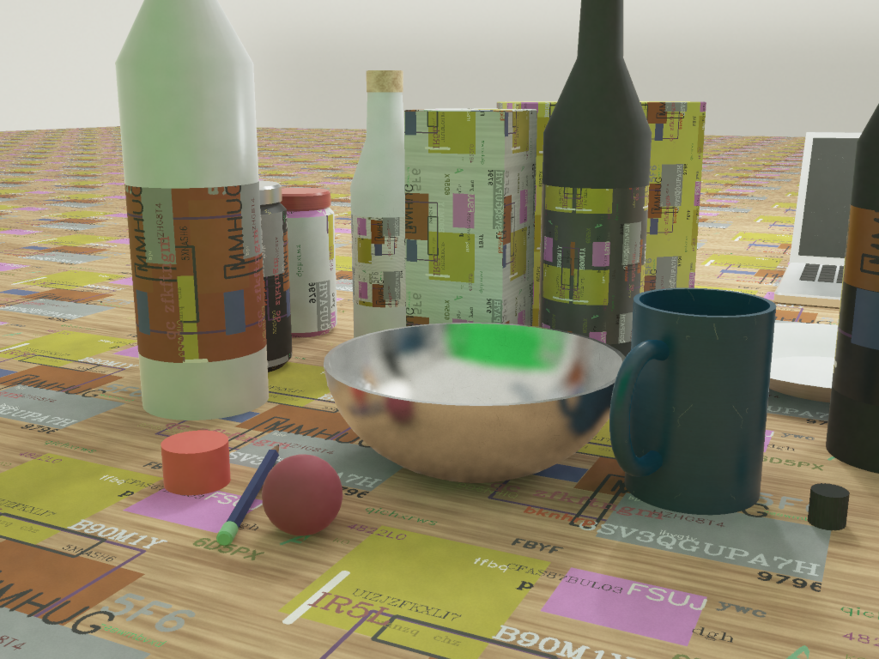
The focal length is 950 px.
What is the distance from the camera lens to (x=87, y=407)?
0.67 meters

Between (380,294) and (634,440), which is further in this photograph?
(380,294)

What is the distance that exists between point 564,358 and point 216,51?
0.29m

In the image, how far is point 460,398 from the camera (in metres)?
0.63

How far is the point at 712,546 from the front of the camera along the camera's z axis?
46.1 cm

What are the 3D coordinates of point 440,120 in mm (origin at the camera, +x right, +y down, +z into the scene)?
(1, -139, 634)

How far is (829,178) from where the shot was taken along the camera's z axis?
1185 mm

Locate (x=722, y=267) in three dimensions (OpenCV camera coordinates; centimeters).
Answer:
(35.6, -7.8, 119.8)

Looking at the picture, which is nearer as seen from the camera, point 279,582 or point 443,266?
point 279,582

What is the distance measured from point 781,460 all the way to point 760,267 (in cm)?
67.9

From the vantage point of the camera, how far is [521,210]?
0.66m

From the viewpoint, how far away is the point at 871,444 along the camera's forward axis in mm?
548

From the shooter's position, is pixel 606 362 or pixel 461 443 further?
pixel 606 362

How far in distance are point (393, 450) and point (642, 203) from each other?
27.4 centimetres

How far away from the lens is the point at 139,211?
61.4 cm

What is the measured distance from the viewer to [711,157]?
3234 millimetres

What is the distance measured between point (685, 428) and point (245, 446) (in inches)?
10.57
